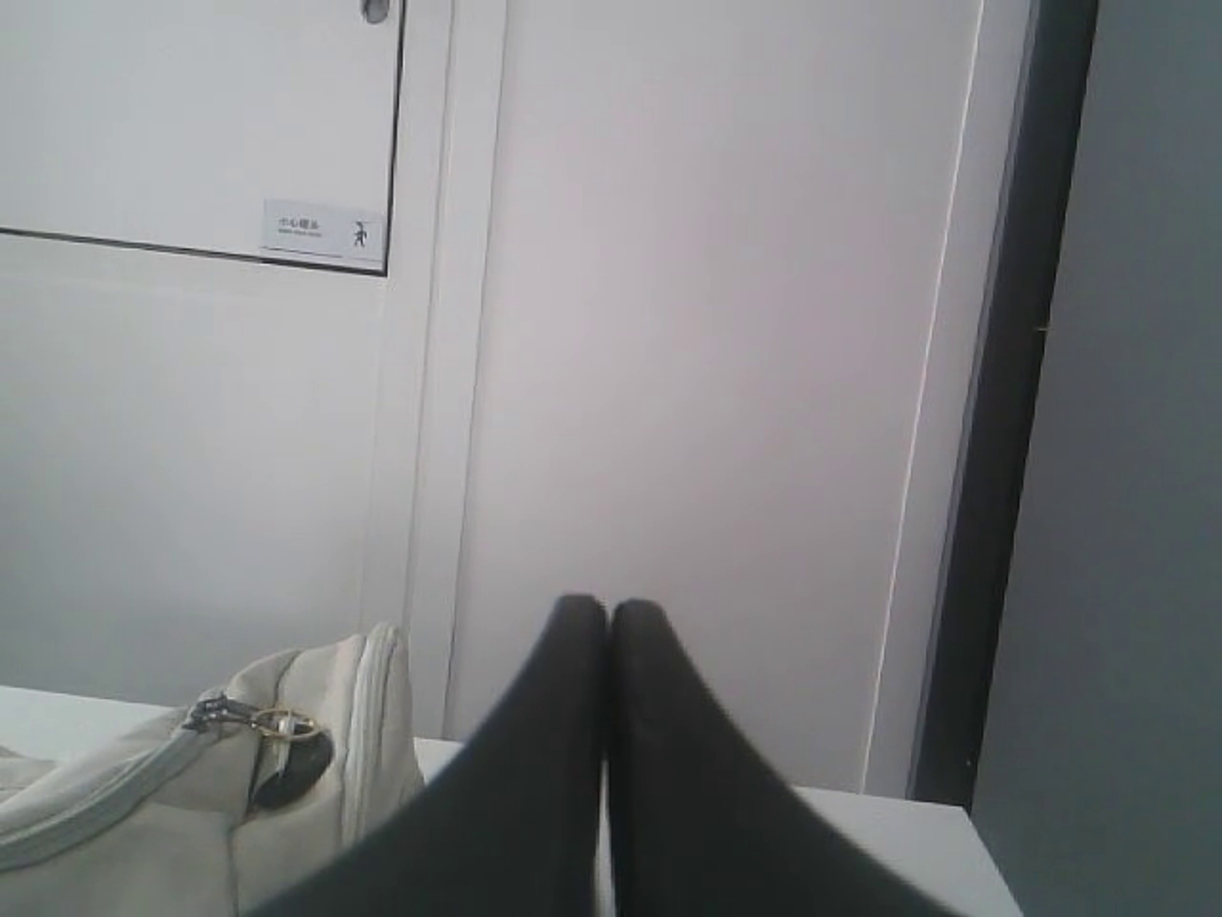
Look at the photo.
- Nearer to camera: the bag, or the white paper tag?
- the bag
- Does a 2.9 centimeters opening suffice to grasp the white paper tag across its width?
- nope
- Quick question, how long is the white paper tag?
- about 14.7 centimeters
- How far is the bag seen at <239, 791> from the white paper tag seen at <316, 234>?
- about 83.9 centimeters
